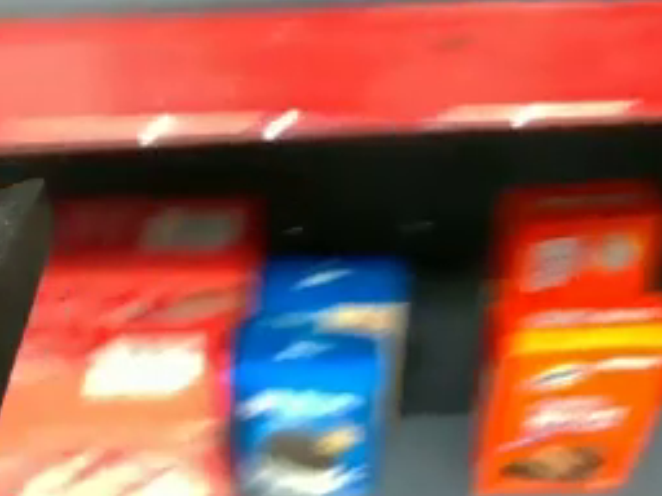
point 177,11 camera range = 27.7 centimeters.
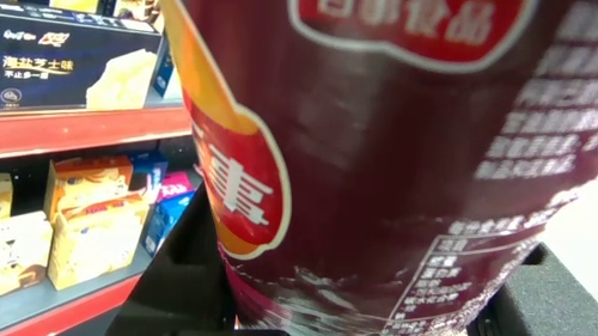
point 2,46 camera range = 35.1 centimeters.
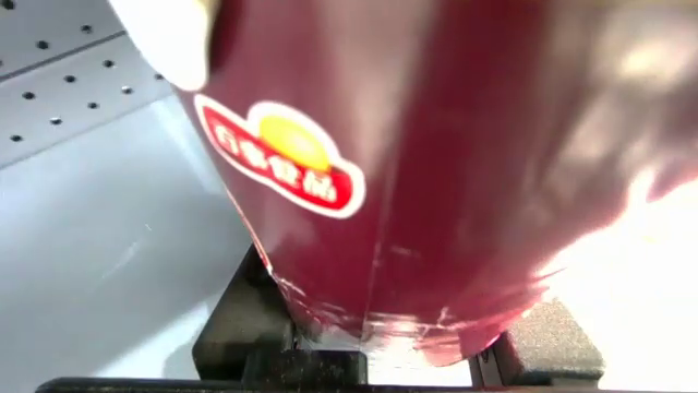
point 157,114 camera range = 24.6 centimeters.
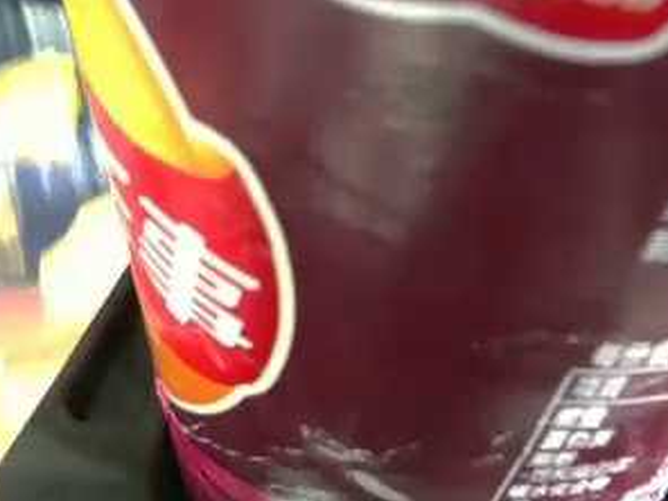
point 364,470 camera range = 6.5 centimeters.
